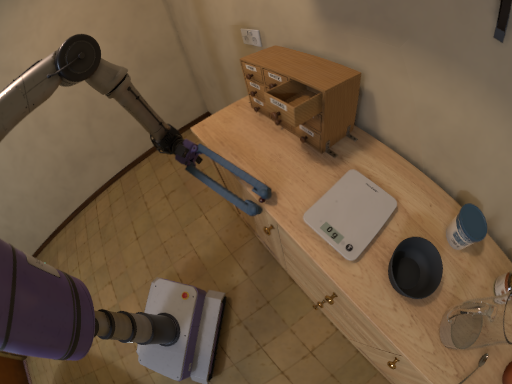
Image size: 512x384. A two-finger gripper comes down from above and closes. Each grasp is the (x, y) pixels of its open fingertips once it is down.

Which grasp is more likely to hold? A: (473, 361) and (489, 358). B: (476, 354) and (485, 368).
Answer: B

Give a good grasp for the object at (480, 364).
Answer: [[479, 349], [483, 370]]

